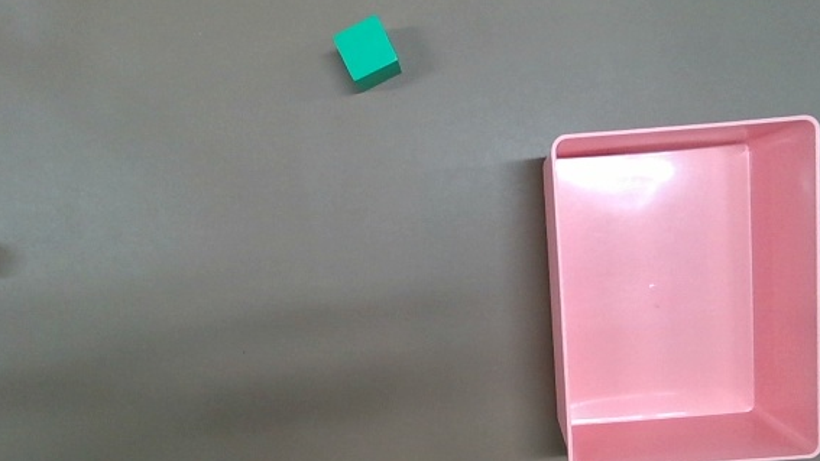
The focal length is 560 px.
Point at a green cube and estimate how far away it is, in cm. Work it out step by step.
Pixel: (368, 52)
Endpoints: (354, 25), (381, 81)
Span in pixels = √((381 - 354)² + (81 - 25)²) = 62 px
Physical span ≈ 6.0 cm
Depth = focal length · physical span / span in pixels = 560 · 6.0 / 62 = 54.2 cm
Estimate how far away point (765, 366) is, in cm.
60.3
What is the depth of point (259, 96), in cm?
60.0
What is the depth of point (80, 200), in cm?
61.3
